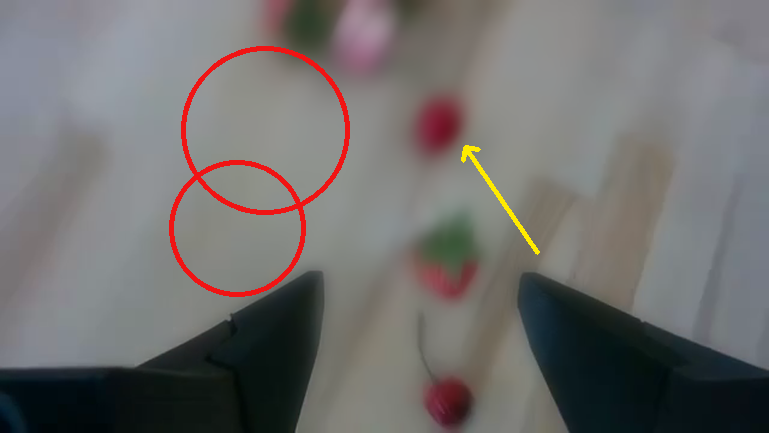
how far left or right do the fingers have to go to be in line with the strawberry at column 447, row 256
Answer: right: 0.7 inches
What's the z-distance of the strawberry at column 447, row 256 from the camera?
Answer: ~7.0 inches
